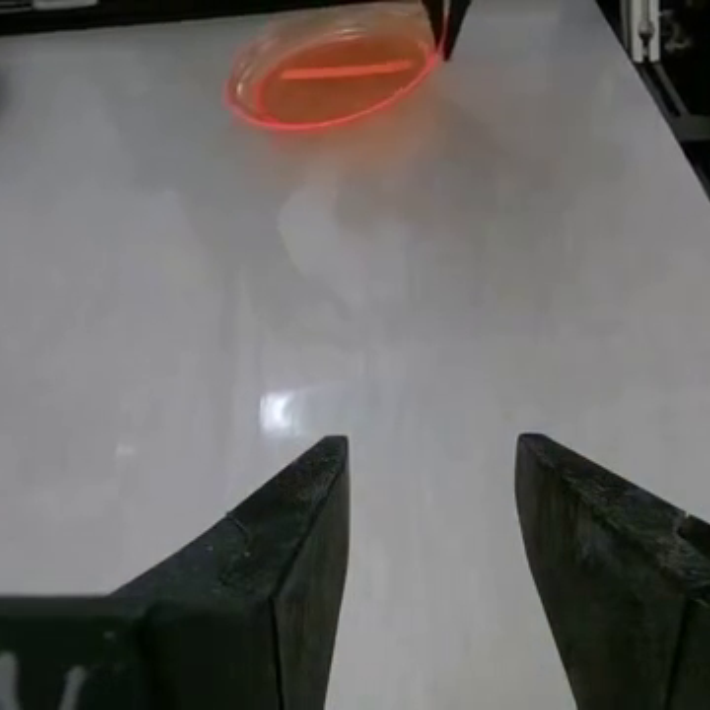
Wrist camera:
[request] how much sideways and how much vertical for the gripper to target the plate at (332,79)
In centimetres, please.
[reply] 4.2cm to the left; 8.8cm up
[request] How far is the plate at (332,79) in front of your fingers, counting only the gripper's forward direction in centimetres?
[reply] 38.3cm
